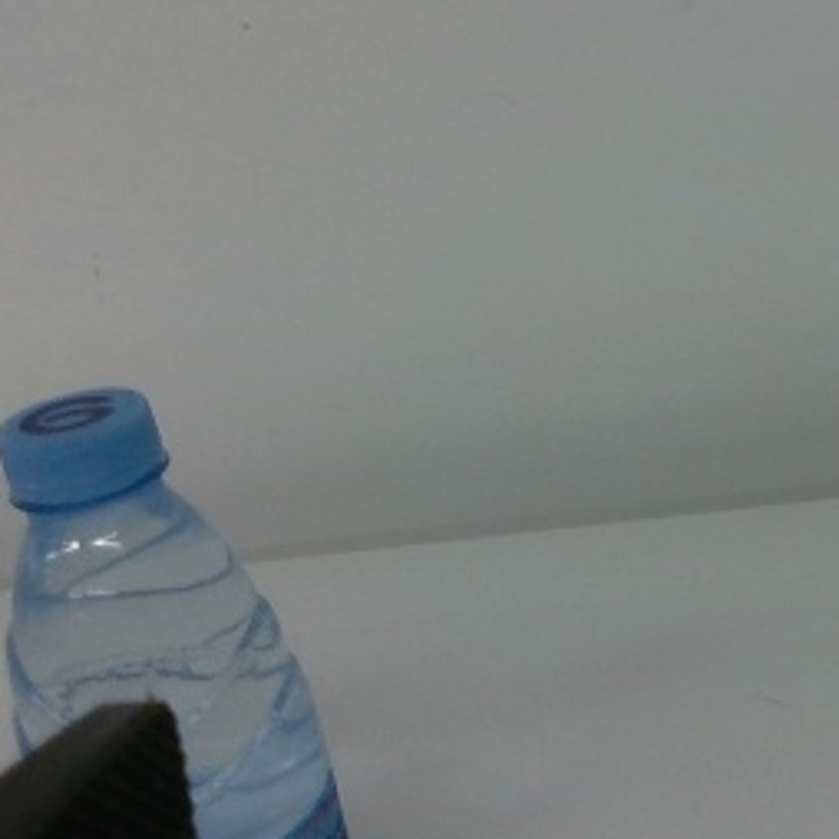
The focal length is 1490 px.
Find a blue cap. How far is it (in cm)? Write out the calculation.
Location: (77, 444)
Edge pixels: (3, 467), (157, 429)
Size in the image = √((157 − 3)² + (467 − 429)²) = 159 px
True size ≈ 3.4 cm
Depth = focal length × true size ÷ size in the image = 1490 × 3.4 ÷ 159 = 31.9 cm
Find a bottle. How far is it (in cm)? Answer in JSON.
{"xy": [143, 622], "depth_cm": 32.6}
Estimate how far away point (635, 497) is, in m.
0.678
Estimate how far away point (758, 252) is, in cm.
63.5
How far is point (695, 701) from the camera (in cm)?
48.9
